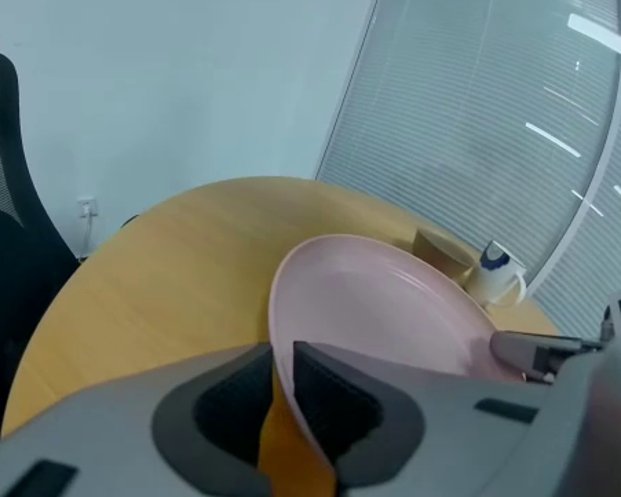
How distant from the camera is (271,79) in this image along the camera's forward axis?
74.1 centimetres

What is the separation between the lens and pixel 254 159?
2.942ft

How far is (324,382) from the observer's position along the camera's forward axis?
7.9 centimetres

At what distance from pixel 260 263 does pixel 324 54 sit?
1072 millimetres

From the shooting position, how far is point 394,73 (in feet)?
2.338

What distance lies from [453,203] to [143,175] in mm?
1237

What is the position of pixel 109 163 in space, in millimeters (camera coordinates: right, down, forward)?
(-787, -345, 558)

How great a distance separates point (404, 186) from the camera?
81.1 cm

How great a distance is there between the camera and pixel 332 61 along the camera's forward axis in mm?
774

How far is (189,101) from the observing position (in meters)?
0.625

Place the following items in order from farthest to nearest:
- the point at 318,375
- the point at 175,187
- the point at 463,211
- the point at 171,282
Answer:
the point at 175,187, the point at 463,211, the point at 171,282, the point at 318,375

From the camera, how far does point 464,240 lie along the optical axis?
2.260ft

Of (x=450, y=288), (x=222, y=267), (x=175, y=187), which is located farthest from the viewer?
(x=175, y=187)

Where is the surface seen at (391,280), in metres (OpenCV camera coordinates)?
(0.088, 0.034, 0.220)

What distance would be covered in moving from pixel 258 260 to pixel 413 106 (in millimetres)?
911

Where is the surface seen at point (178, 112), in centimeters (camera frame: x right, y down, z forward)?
(-50.8, -54.7, 62.5)

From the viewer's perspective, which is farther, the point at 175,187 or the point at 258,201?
the point at 175,187

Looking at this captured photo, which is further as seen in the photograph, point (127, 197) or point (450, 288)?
point (127, 197)

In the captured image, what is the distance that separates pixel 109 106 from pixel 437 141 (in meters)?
1.232

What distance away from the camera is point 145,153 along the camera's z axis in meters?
0.634

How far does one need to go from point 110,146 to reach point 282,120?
74.8 cm

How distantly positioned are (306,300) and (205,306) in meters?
0.075

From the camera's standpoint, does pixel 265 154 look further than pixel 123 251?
Yes
